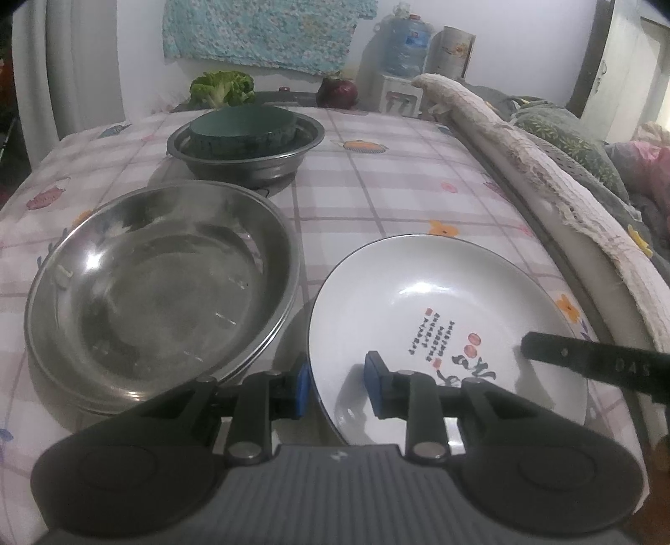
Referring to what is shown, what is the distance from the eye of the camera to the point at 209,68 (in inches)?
62.64

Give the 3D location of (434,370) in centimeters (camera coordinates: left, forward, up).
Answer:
(-5.8, 17.4, -5.1)

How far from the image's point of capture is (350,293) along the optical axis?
0.612 feet

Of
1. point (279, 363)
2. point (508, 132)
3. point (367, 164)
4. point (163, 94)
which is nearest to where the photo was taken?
point (279, 363)

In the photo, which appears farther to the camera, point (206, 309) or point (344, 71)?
point (344, 71)

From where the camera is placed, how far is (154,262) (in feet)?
0.690

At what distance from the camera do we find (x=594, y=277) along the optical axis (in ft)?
0.859

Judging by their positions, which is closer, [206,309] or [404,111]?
[206,309]

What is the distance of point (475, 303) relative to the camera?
0.679 ft

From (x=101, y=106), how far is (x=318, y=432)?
1.897m

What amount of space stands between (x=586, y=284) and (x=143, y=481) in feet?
1.311

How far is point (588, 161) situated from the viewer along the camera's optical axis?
40.5cm

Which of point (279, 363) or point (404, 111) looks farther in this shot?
point (404, 111)

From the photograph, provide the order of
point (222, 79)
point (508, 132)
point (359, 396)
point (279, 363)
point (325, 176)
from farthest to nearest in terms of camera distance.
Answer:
1. point (222, 79)
2. point (508, 132)
3. point (325, 176)
4. point (279, 363)
5. point (359, 396)

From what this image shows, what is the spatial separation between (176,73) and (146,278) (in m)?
2.196

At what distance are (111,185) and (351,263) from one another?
1.023ft

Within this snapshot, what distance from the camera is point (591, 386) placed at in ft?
0.600

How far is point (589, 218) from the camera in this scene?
0.945 ft

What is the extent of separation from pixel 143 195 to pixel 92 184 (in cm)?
17.5

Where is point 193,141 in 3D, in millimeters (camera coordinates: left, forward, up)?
(140, 259, 139)

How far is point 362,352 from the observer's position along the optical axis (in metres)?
0.172

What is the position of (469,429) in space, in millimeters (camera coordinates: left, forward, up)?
(-37, 74, -40)

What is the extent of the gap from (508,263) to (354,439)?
0.162 metres
